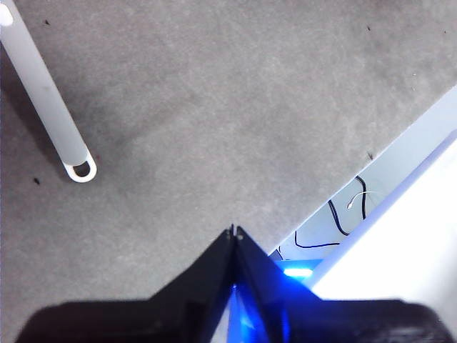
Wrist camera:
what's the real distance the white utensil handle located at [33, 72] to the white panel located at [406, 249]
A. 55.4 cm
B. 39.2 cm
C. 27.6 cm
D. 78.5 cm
B. 39.2 cm

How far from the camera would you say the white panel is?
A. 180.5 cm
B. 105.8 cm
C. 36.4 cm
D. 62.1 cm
C. 36.4 cm

